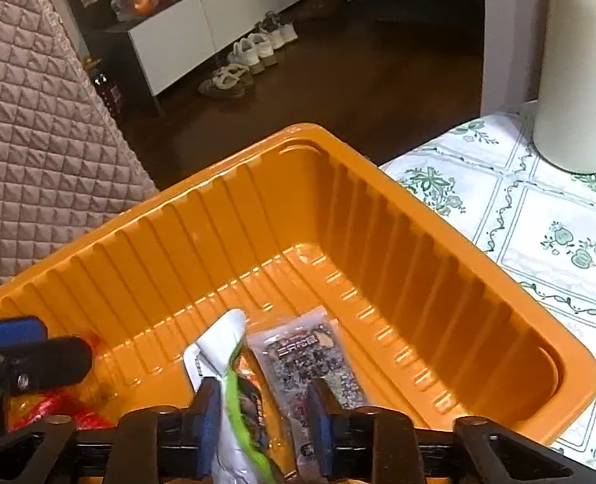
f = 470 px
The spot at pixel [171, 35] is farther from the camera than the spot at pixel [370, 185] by 60.8 inches.
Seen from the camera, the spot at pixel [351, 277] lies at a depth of 10.7 inches.
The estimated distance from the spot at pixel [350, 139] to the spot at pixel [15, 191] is 46.5 inches.
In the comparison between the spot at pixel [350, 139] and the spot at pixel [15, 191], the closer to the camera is the spot at pixel [15, 191].
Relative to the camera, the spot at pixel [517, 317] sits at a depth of 6.8 inches.
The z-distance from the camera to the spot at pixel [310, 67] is 79.6 inches.
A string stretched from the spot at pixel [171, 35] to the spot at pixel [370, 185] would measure 72.1 inches.
